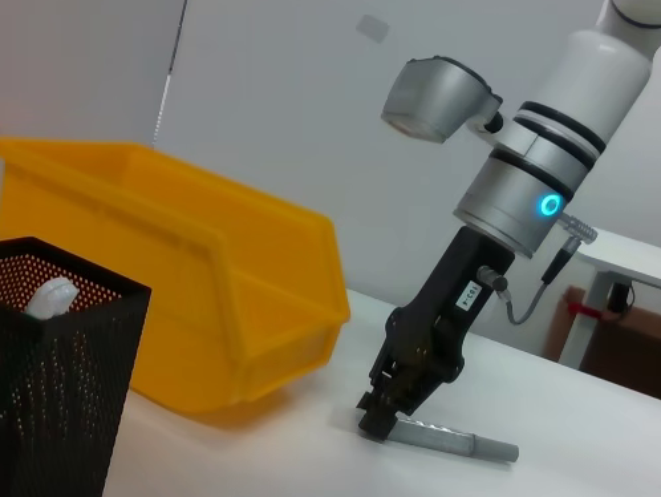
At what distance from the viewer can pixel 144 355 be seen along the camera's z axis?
1.605 feet

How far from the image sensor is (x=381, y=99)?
838 mm

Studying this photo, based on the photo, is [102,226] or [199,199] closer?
[102,226]

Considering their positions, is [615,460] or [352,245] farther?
[352,245]

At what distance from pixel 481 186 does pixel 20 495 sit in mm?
314

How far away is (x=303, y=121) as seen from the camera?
86.0 cm

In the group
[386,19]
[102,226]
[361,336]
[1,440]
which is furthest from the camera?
[386,19]

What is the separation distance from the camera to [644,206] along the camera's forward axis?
2.591 m

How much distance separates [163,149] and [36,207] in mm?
408

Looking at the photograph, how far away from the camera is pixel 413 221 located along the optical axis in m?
0.854

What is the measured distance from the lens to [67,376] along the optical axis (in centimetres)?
32.1

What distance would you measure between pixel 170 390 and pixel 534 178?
25.2 cm

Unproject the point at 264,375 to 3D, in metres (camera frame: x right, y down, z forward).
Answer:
(-0.039, 0.076, 0.479)

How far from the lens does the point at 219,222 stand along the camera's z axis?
1.959 feet

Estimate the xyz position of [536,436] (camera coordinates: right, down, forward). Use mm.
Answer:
(154, 141, 616)

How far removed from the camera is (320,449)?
1.635 ft

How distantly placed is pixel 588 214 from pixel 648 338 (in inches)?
17.45

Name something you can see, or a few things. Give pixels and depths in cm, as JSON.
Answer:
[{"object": "grey art knife", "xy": [463, 441], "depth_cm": 54.9}, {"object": "trash can", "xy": [185, 275], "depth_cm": 46.3}, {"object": "pen holder", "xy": [3, 435], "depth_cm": 31.0}]
